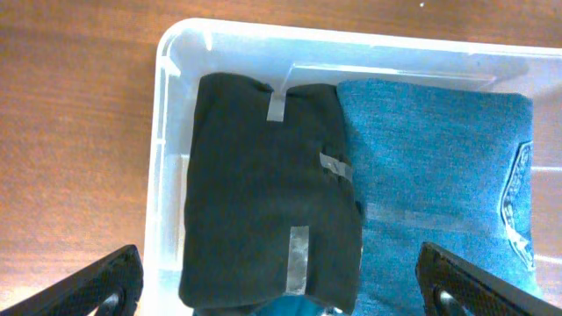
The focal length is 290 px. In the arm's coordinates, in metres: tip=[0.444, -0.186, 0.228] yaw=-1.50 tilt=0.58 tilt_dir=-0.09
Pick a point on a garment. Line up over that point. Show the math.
Garment: pixel (264, 190)
Spot straight below the gripper: (266, 227)
Error right in the picture: about -0.001 m
Error up in the picture: about 0.024 m
Picture right, in the arm's axes = (cos(yaw), sin(yaw)) = (cos(-1.50), sin(-1.50)) = (0.071, -0.997)
Picture up, in the arm's axes = (-sin(yaw), cos(yaw)) = (0.997, 0.071)
Move = error right * picture right + error up * picture up = -0.001 * (0.071, -0.997) + 0.024 * (0.997, 0.071) = (0.024, 0.003) m
New position = tip + move = (0.444, -0.186) + (0.024, 0.003) = (0.468, -0.183) m
Length of the move = sqrt(0.024^2 + 0.003^2) = 0.024 m
Lined up before moving (within 0.02 m)? 0.024 >= 0.02, so no
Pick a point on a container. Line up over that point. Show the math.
Container: pixel (290, 56)
Spot straight below the gripper: (266, 227)
Error right in the picture: about 0.019 m
Error up in the picture: about 0.133 m
Picture right, in the arm's axes = (cos(yaw), sin(yaw)) = (cos(-1.50), sin(-1.50)) = (0.071, -0.997)
Picture up, in the arm's axes = (-sin(yaw), cos(yaw)) = (0.997, 0.071)
Move = error right * picture right + error up * picture up = 0.019 * (0.071, -0.997) + 0.133 * (0.997, 0.071) = (0.134, -0.009) m
New position = tip + move = (0.444, -0.186) + (0.134, -0.009) = (0.578, -0.195) m
Length of the move = sqrt(0.134^2 + (-0.009)^2) = 0.134 m
Lined up before moving (within 0.02 m)? 0.134 >= 0.02, so no
